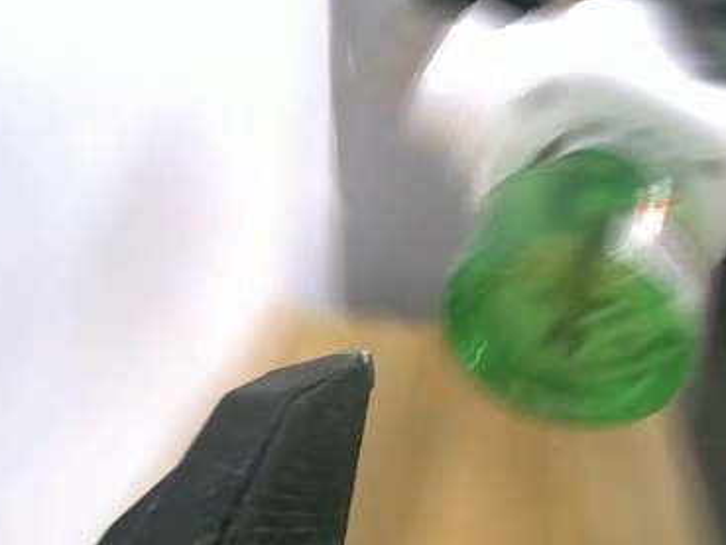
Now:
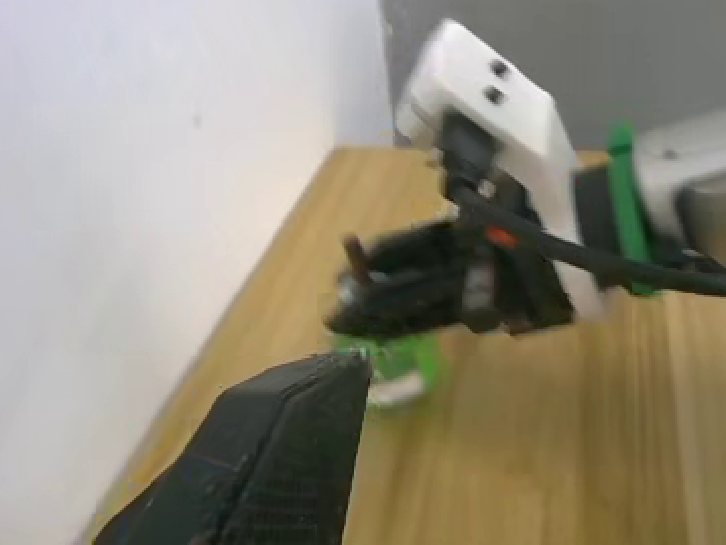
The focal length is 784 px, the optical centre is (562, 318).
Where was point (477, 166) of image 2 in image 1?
moved
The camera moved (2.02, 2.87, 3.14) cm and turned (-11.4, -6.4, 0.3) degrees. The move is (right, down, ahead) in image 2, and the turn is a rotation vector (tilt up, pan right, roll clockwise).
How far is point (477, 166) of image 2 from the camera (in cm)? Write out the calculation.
Match in image 1: it moved, so can't triangulate
Estimated depth ≈ 27.0 cm
